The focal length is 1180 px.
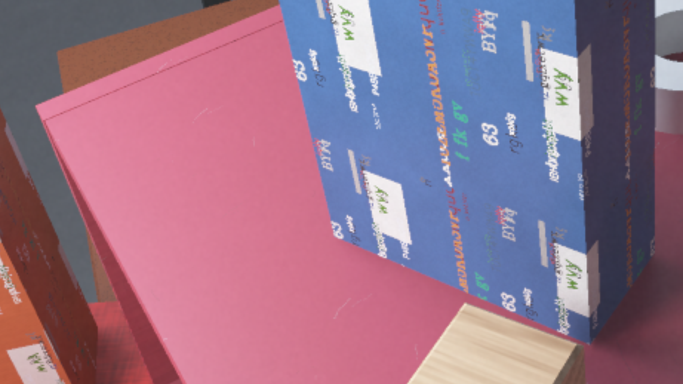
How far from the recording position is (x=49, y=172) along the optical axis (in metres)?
2.020

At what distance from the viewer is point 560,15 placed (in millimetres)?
265

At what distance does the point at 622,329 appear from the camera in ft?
1.118

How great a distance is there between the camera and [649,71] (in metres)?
0.309

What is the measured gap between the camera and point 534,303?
34.2cm

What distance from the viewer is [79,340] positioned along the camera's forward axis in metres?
0.586

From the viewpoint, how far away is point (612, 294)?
1.114 feet

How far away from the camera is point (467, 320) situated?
1.001 feet

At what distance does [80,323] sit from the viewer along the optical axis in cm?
59.5
